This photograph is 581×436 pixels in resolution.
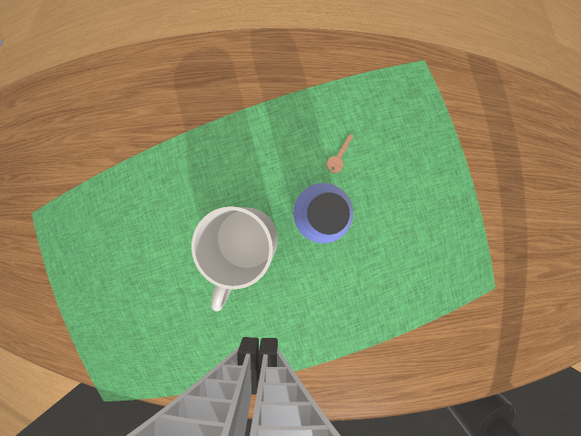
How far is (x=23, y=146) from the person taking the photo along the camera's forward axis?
325 mm

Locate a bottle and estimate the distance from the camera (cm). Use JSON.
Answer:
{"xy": [323, 213], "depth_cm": 20.5}

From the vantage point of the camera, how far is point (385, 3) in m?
1.084

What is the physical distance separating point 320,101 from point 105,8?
166.4cm

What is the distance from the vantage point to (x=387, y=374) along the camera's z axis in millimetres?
330

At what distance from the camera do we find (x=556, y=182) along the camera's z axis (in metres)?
0.321

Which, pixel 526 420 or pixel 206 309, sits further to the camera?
pixel 526 420

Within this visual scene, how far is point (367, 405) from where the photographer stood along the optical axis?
0.331m

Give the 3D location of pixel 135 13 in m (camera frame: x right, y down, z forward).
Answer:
(-0.789, -1.060, 1.091)

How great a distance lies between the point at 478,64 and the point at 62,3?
2224 mm

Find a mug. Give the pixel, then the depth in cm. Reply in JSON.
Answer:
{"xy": [233, 249], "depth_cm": 32.2}

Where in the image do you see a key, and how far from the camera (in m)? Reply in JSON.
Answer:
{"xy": [337, 159], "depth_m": 0.319}

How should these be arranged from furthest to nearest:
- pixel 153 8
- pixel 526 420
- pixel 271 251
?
pixel 153 8 → pixel 526 420 → pixel 271 251

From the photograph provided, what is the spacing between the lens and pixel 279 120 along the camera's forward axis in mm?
322

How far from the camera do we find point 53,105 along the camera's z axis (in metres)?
0.323

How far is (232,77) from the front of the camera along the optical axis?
321 mm

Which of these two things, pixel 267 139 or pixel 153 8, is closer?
pixel 267 139

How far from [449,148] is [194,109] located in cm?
31.8

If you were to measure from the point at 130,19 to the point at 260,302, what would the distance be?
1.567m

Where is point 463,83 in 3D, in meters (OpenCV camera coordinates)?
(0.236, -0.182, 0.319)
